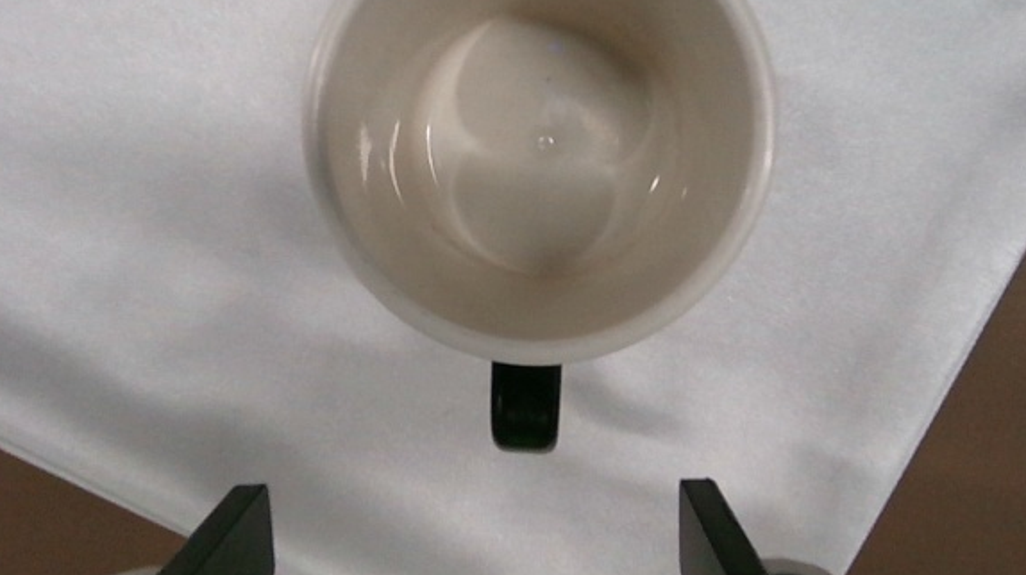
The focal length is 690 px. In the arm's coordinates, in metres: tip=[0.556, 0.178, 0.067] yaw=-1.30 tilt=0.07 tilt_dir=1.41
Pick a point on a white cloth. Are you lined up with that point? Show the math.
White cloth: pixel (163, 331)
Going straight down, the gripper lands at: (488, 449)
Gap right in the picture ≈ -0.111 m
Gap up in the picture ≈ 0.026 m
Picture right, in the arm's axes = (cos(yaw), sin(yaw)) = (cos(-1.30), sin(-1.30)) = (0.267, -0.964)
Picture up, in the arm's axes = (-sin(yaw), cos(yaw)) = (0.964, 0.267)
Move = gap right × picture right + gap up × picture up = -0.111 × (0.267, -0.964) + 0.026 × (0.964, 0.267) = (-0.005, 0.114) m
New position = tip + move = (0.556, 0.178) + (-0.005, 0.114) = (0.551, 0.292) m
Distance to move = √((-0.005)² + 0.114²) = 0.114 m
Lined up (within 0.02 m)? 0.114 ≥ 0.02, so no
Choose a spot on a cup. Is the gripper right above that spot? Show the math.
Cup: pixel (540, 116)
Going straight down, the gripper lands at: (488, 449)
Gap right in the picture ≈ 0.014 m
Gap up in the picture ≈ 0.093 m
Picture right, in the arm's axes = (cos(yaw), sin(yaw)) = (cos(-1.30), sin(-1.30)) = (0.267, -0.964)
Picture up, in the arm's axes = (-sin(yaw), cos(yaw)) = (0.964, 0.267)
Move = gap right × picture right + gap up × picture up = 0.014 × (0.267, -0.964) + 0.093 × (0.964, 0.267) = (0.093, 0.011) m
New position = tip + move = (0.556, 0.178) + (0.093, 0.011) = (0.649, 0.189) m
Distance to move = √(0.093² + 0.011²) = 0.094 m
Lined up (within 0.02 m)? 0.094 ≥ 0.02, so no
